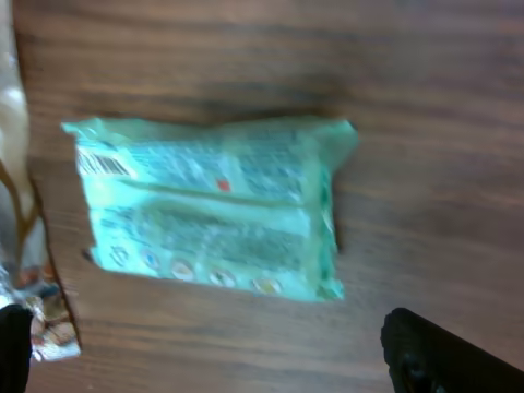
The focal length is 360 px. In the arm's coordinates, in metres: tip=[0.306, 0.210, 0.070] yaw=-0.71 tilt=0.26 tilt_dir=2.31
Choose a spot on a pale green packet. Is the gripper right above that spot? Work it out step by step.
Pale green packet: at (210, 195)
Where the gripper would land: (248, 237)
Error right in the image ≈ -0.016 m
Error up in the image ≈ 0.014 m
Image right, in the arm's axes = (cos(yaw), sin(yaw)) = (cos(-0.71), sin(-0.71)) = (0.758, -0.652)
Image up, in the arm's axes = (-sin(yaw), cos(yaw)) = (0.652, 0.758)
Move = error right × image right + error up × image up = -0.016 × (0.758, -0.652) + 0.014 × (0.652, 0.758) = (-0.003, 0.021) m
Target = tip + move = (0.306, 0.210) + (-0.003, 0.021) = (0.303, 0.231) m
Length of the move = √((-0.003)² + 0.021²) = 0.021 m
Lined up (within 0.02 m)? 0.021 ≥ 0.02, so no
